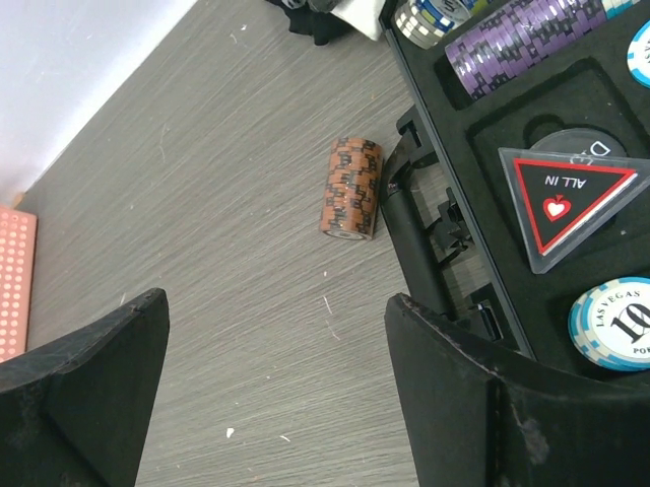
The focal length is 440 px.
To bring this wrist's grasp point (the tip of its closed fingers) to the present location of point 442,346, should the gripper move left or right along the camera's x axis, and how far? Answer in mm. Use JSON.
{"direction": "right", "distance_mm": 42}

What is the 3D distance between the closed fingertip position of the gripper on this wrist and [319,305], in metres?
0.211

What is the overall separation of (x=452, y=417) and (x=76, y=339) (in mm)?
84

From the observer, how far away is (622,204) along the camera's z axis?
21.0 cm

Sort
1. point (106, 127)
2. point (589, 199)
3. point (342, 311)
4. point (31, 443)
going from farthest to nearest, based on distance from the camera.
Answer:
point (106, 127), point (342, 311), point (589, 199), point (31, 443)

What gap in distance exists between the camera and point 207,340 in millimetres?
425

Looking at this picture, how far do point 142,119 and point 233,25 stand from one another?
0.184m

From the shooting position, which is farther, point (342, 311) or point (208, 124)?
point (208, 124)

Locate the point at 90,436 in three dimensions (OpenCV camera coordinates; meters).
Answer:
(-0.048, 0.040, 0.085)

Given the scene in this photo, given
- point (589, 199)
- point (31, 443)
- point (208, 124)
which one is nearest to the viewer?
point (31, 443)

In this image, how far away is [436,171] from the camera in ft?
1.023

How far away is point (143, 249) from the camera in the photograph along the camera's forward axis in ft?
1.705

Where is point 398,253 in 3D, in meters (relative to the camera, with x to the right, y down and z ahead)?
(0.049, 0.007, 0.304)

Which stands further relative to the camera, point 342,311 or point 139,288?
point 139,288

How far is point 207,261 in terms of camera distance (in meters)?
0.446

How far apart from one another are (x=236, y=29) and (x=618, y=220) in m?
0.430

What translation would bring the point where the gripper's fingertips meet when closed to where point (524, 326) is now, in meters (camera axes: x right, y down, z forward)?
(0.113, 0.020, 0.073)

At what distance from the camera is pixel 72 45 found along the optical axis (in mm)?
583

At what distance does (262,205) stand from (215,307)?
4.40 inches

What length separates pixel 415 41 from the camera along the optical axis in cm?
27.7

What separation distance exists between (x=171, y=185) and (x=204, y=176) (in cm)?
6.1

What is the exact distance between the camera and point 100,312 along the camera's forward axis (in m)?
0.554

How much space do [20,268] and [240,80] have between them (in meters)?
0.520

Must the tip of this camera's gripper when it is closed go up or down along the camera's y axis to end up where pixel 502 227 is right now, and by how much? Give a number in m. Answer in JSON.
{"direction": "up", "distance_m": 0.028}

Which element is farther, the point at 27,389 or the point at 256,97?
the point at 256,97

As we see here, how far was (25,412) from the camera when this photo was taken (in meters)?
0.063

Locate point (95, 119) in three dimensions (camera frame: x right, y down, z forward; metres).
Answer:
(-0.364, -0.198, 0.667)
